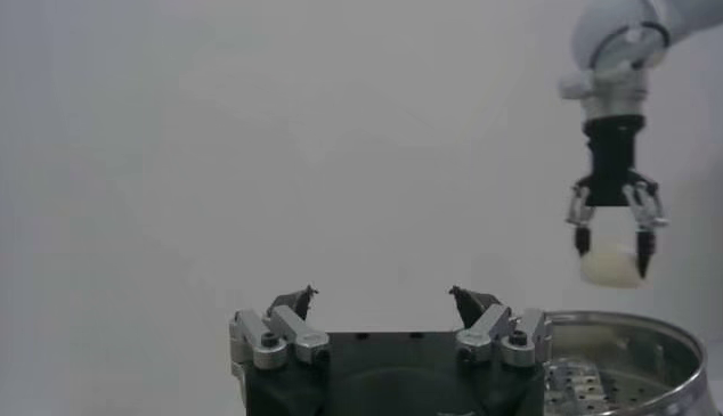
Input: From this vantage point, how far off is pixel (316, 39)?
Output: ~700 mm
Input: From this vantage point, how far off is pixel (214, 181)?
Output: ~691 mm
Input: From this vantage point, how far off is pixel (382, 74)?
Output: ~715 mm
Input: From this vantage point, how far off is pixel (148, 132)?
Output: ~679 mm
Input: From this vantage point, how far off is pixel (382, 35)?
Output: ~712 mm
